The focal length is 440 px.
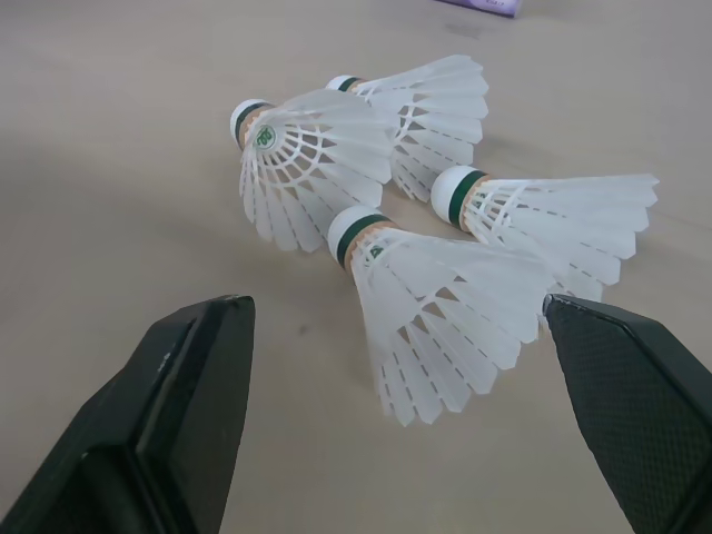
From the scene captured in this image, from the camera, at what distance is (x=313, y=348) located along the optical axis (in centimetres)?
15.5

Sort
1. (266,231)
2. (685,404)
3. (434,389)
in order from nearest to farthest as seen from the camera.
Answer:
(685,404)
(434,389)
(266,231)

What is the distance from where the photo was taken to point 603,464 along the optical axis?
78mm

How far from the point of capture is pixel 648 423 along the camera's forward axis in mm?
67

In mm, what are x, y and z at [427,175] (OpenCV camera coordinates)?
(34, -45, 209)

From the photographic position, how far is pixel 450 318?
0.480 feet

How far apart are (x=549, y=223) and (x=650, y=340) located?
101mm

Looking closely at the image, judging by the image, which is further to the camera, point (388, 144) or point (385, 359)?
point (388, 144)

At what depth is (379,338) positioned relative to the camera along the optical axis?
0.478 ft

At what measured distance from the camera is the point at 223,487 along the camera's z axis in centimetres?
7.2

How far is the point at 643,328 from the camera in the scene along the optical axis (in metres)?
0.07

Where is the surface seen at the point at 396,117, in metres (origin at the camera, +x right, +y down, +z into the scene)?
(0.017, -0.065, 0.187)

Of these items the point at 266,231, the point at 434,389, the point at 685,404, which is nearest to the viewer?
the point at 685,404

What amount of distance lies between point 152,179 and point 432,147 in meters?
0.13

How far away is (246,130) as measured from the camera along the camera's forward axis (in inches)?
7.70

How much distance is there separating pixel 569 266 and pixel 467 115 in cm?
9.1

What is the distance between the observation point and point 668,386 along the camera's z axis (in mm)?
63

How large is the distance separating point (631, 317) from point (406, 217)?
5.18 inches

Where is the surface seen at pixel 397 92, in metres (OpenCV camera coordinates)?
(0.018, -0.079, 0.194)

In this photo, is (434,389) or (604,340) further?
(434,389)

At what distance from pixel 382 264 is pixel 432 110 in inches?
3.43

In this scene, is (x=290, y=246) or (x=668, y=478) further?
(x=290, y=246)

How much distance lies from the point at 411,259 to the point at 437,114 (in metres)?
0.09
